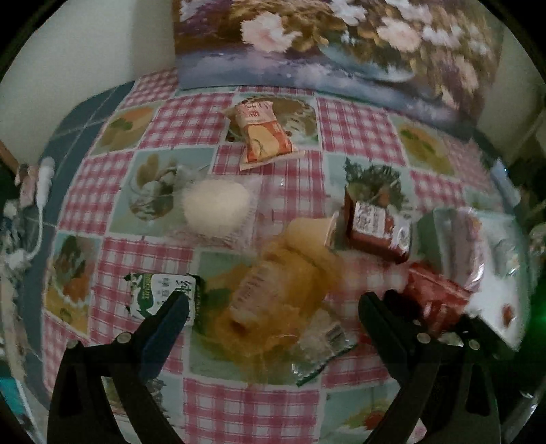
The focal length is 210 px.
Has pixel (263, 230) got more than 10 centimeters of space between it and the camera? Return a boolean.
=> true
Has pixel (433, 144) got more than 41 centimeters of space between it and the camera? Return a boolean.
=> false
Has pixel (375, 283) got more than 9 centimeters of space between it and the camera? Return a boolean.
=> true
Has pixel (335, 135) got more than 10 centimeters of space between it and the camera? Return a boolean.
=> true
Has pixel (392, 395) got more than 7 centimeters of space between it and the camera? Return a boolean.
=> true
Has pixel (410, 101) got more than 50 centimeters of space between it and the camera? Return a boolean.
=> false
